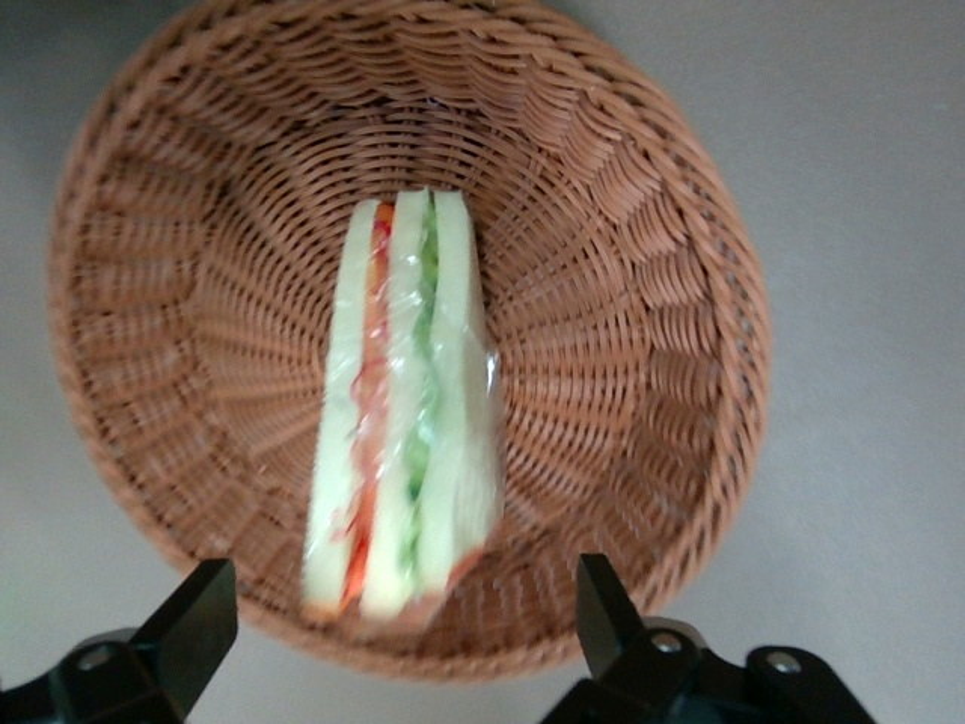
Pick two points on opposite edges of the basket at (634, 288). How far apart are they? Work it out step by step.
Actual span ~ 28.4 cm
Opposite edges: (55, 340), (769, 340)
Apparent span = 769 - 55 = 714 px
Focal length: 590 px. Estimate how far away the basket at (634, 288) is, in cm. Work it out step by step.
Distance from the camera = focal length * actual span / apparent span = 590 * 28.4 / 714 = 23.5 cm
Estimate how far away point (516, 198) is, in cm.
23.4
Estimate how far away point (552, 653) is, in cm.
25.2
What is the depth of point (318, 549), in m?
0.168
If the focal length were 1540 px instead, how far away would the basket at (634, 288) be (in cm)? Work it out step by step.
Distance from the camera = focal length * actual span / apparent span = 1540 * 28.4 / 714 = 61.3 cm
